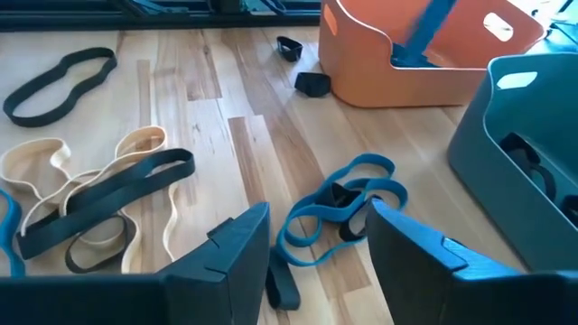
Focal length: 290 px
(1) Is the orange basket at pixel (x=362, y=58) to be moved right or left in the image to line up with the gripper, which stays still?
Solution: Left
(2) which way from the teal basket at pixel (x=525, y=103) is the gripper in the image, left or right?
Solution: Left
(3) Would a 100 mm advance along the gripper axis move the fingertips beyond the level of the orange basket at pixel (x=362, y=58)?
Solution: No
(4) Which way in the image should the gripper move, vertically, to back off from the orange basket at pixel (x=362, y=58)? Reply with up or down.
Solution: Down
